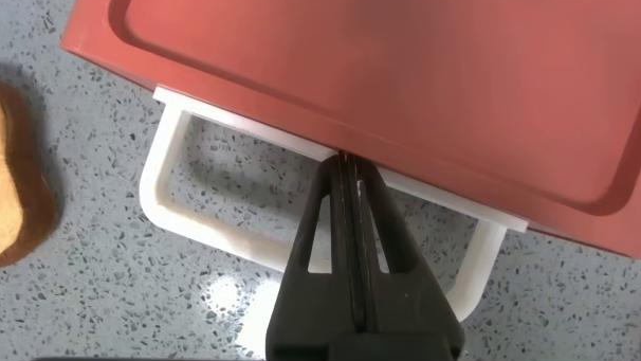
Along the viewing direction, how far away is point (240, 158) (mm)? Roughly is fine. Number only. 183
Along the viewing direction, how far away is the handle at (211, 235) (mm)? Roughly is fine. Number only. 140
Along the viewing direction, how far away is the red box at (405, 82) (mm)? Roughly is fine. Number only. 106
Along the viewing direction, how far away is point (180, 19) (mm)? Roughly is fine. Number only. 107
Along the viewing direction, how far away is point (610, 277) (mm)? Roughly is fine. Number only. 187
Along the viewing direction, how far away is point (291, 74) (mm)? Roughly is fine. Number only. 106
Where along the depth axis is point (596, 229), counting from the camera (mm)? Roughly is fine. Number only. 106
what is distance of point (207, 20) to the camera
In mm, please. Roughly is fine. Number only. 107
